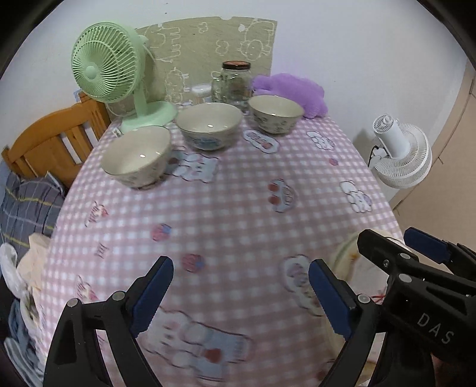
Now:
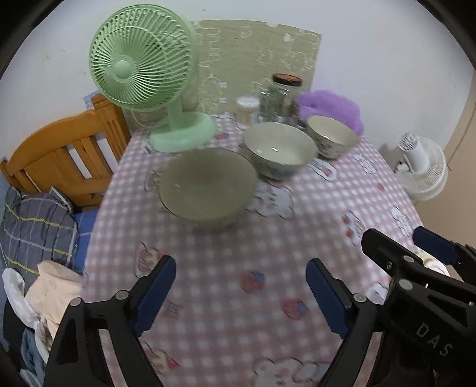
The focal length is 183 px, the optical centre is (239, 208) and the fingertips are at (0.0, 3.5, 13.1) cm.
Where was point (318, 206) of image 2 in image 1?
[245, 174]
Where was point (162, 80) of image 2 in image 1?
[117, 77]
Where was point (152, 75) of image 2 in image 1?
[110, 75]
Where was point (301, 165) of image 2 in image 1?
[229, 136]
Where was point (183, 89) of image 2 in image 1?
[135, 83]
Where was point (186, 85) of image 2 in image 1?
[137, 80]
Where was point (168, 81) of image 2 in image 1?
[122, 78]
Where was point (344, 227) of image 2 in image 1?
[270, 194]
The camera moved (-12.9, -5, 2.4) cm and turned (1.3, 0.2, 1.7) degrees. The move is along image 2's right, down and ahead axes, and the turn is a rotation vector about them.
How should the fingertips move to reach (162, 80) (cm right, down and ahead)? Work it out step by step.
In image 1: (117, 77)
Lens distortion: too large to triangulate
Depth by eye ~ 20.6 cm
Right of the camera ~ -11.5 cm
Down from the camera ~ -19.1 cm
Offset = (right, down, depth) - fingertips = (-11.5, -19.1, 20.6) - (0.0, 3.5, 13.1) = (-11.5, -22.6, 7.5) cm
Between the fingers? no
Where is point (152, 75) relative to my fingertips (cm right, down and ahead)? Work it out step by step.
In image 1: (110, 75)
Lens distortion: too large to triangulate
Depth by eye ~ 19.2 cm
Right of the camera ~ -12.7 cm
Down from the camera ~ -19.3 cm
Offset = (right, down, depth) - fingertips = (-12.7, -19.3, 19.2) - (0.0, 3.5, 13.1) = (-12.7, -22.8, 6.1) cm
Between the fingers? no
